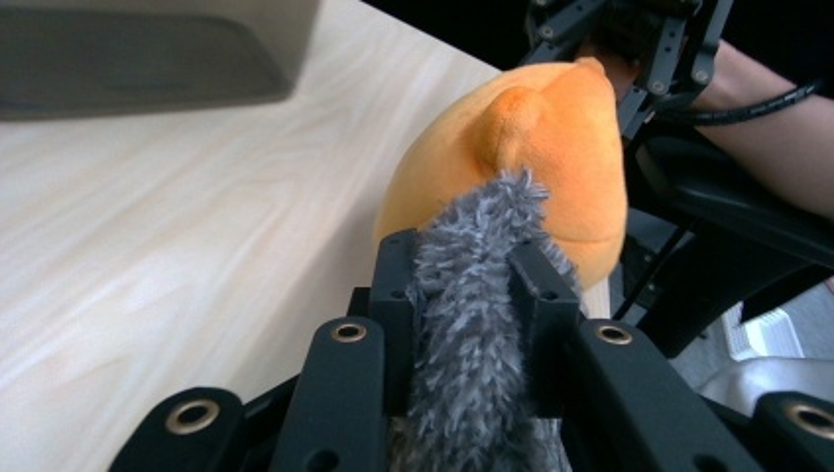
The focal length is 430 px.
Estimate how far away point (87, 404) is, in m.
0.161
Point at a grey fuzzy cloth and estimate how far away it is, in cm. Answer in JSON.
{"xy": [471, 429], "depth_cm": 7.3}
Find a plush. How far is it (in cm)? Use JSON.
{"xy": [534, 122], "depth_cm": 14.5}
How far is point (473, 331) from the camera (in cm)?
8.0
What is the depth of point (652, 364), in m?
0.064
